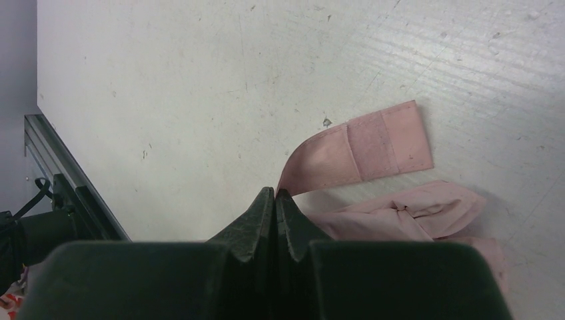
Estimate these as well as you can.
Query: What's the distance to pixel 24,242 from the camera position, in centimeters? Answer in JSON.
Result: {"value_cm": 34.4}
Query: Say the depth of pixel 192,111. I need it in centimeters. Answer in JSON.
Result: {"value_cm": 22.2}
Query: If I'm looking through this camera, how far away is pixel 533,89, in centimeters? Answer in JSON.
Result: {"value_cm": 9.9}
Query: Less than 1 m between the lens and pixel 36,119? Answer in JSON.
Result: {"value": true}
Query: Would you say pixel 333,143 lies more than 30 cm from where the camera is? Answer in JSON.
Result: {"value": false}
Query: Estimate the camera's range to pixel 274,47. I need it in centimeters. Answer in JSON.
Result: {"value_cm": 16.7}
